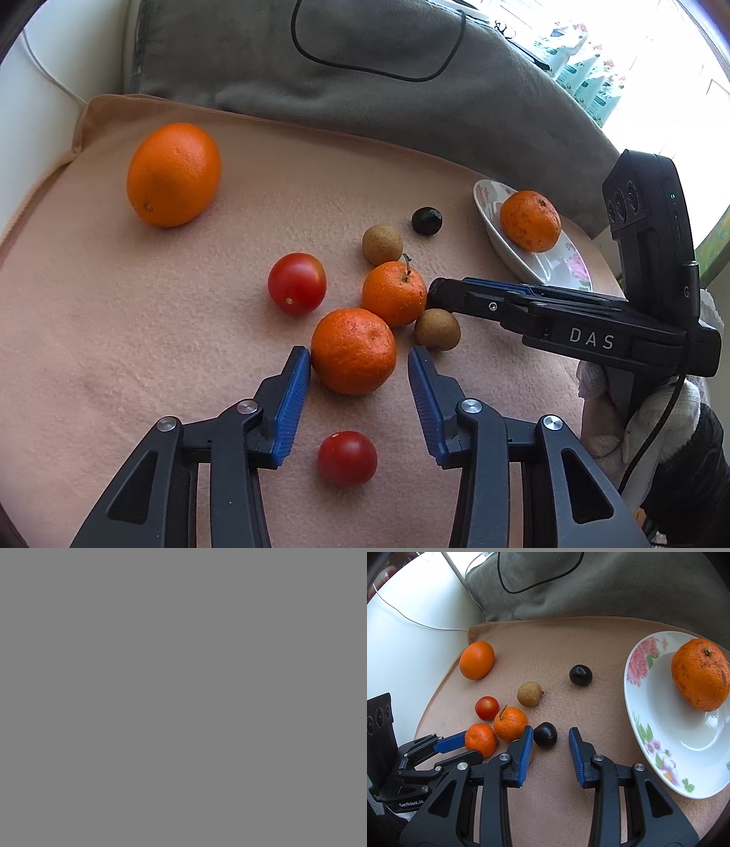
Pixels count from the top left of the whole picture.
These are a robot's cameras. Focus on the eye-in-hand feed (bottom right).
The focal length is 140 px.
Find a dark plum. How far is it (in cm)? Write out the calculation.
Position in the image: (545, 734)
Edges: (537, 726), (554, 745)
Apparent size = sqrt((554 - 537)^2 + (745 - 726)^2) = 25 px
Real size ≈ 2.3 cm
Distance = focal length * real size / apparent size = 140 * 2.3 / 25 = 12.9 cm
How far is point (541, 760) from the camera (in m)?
0.124
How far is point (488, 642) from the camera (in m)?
0.310
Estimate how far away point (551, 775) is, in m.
0.112
